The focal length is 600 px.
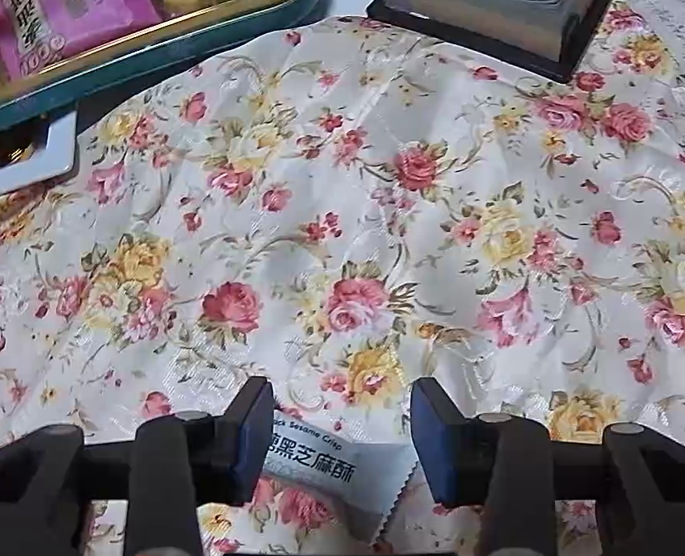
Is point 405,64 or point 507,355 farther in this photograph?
point 405,64

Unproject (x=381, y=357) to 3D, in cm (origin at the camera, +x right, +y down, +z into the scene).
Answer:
(1.6, 3.3, 24.6)

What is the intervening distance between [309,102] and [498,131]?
0.10 metres

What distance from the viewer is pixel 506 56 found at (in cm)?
30.5

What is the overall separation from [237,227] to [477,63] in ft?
0.52

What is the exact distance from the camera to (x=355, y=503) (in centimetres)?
21.6

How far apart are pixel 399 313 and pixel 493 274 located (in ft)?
0.15

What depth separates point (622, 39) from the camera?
0.969 feet

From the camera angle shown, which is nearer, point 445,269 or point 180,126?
point 445,269

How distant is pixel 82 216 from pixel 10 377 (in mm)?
97

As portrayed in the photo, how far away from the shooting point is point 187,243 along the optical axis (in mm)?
292

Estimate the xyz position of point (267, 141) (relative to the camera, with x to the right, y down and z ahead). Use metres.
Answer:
(-0.038, -0.070, 0.303)

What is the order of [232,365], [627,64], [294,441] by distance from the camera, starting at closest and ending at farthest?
1. [294,441]
2. [232,365]
3. [627,64]

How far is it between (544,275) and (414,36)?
0.521ft

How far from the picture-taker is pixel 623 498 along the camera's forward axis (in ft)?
0.23

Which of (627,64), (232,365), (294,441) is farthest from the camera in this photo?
(627,64)

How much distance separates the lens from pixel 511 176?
0.27 metres

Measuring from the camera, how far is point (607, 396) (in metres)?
0.22

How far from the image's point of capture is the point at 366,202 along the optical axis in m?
0.28

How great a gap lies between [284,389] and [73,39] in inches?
9.32

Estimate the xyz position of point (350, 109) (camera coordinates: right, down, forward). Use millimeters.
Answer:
(4, -86, 301)

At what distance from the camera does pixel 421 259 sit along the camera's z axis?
0.26 m

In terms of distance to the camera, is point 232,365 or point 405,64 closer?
point 232,365
